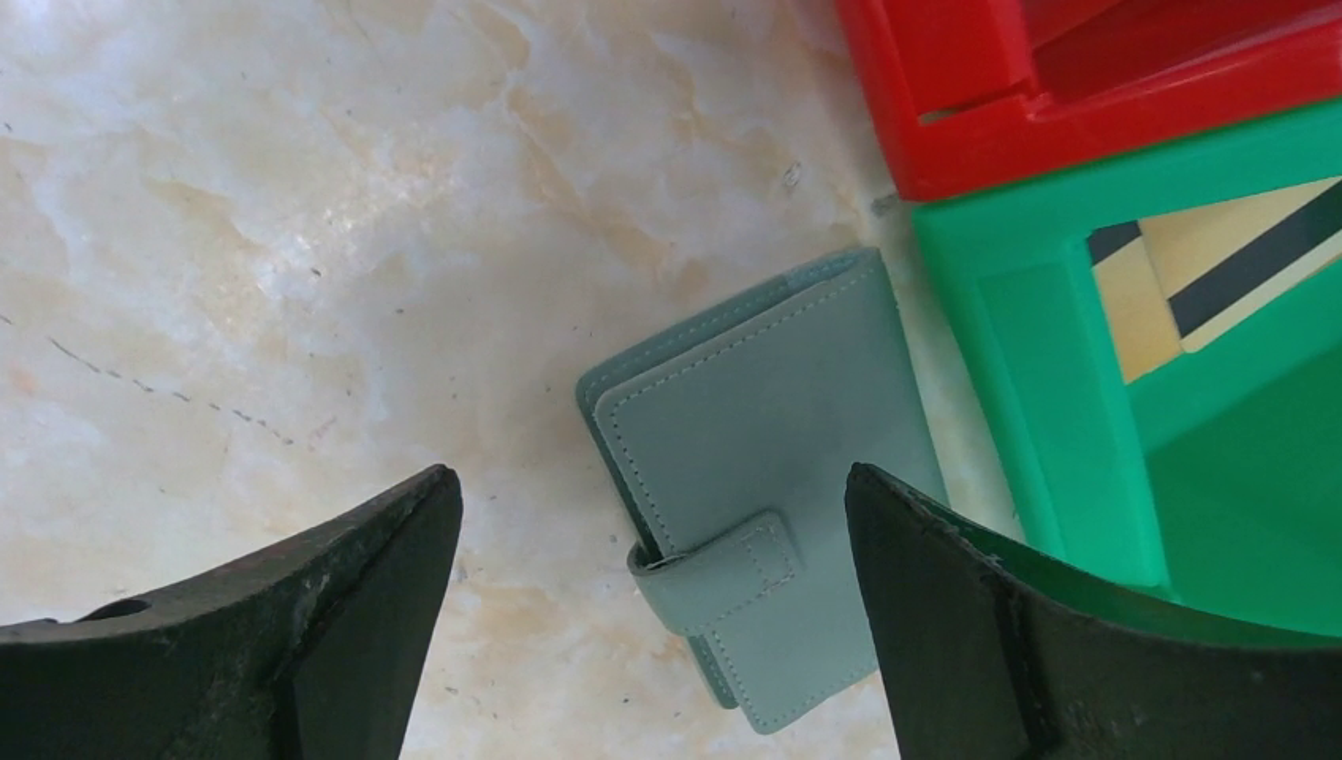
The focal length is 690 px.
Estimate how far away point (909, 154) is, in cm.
13.0
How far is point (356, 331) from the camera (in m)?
0.150
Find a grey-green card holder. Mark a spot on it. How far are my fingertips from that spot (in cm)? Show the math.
Where the fingertips would meet: pixel (653, 479), depth ≈ 14.9 cm
Grey-green card holder: pixel (760, 459), depth ≈ 15.3 cm
Forward = object depth - fingertip depth = 15.3 - 14.9 = 0.4 cm
Right of the fingertips ≈ 2.4 cm
Down from the fingertips ≈ -0.4 cm
Distance = sqrt(forward^2 + right^2 + down^2) = sqrt(0.4^2 + 2.4^2 + (-0.4)^2) = 2.5 cm
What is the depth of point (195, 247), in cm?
13.9
